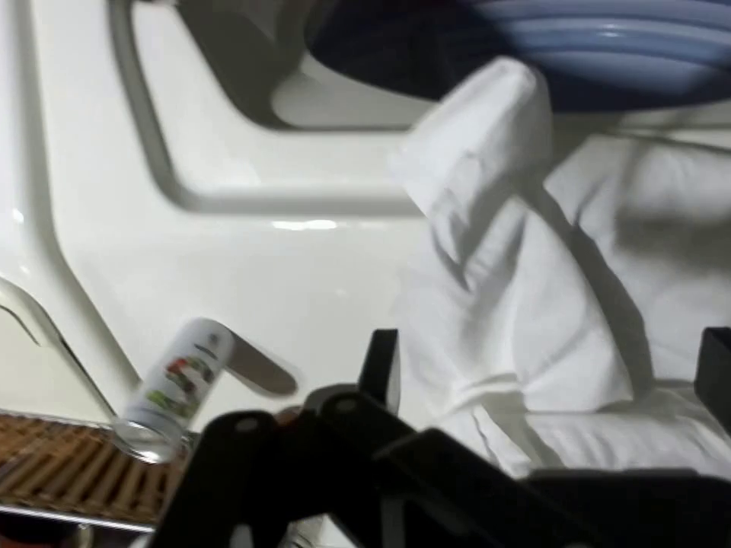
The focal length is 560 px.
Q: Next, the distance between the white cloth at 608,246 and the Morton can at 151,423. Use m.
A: 0.290 meters
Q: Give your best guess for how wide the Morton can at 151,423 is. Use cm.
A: 3.8 centimeters
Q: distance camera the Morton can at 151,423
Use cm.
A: 33.2 centimeters
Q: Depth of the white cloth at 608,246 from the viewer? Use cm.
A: 32.5 centimeters
